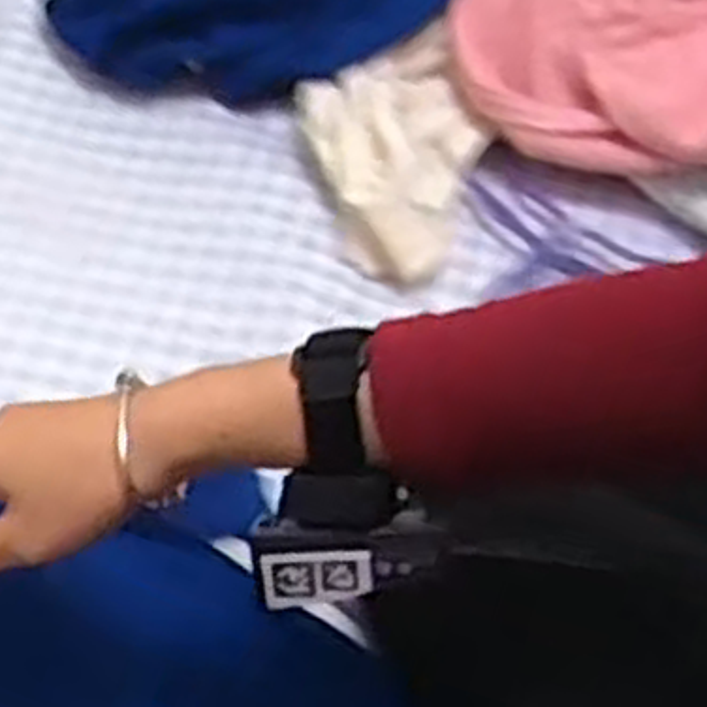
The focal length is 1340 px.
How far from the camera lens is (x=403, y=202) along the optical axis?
2.643ft

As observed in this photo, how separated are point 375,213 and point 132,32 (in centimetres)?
21.6

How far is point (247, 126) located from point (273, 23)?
7.2 centimetres

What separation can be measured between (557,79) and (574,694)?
0.390 m

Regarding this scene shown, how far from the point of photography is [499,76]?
0.853 m

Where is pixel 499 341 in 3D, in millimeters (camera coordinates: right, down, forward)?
(49, -5, 469)

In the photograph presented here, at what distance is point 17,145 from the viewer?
2.823 ft

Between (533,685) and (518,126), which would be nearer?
(533,685)

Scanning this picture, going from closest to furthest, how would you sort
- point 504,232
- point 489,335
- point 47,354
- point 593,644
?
point 489,335 < point 593,644 < point 47,354 < point 504,232

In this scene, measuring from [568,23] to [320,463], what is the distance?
1.546 feet

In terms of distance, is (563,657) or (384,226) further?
(384,226)

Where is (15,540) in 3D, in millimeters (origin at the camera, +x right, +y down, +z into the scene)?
(-128, 71, 506)

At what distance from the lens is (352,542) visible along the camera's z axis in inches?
18.72

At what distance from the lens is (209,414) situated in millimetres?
485

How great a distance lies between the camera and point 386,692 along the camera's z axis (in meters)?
0.636

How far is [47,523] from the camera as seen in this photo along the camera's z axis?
19.65 inches

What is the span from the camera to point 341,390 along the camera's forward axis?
477mm

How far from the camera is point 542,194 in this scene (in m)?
0.860

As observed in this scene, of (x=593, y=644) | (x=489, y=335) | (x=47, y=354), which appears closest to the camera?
(x=489, y=335)

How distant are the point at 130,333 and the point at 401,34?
0.919ft

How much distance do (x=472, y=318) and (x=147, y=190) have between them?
41.0 centimetres

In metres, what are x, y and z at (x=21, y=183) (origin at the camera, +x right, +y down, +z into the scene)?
(-0.215, -0.109, 0.847)

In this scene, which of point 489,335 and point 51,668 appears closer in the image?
point 489,335
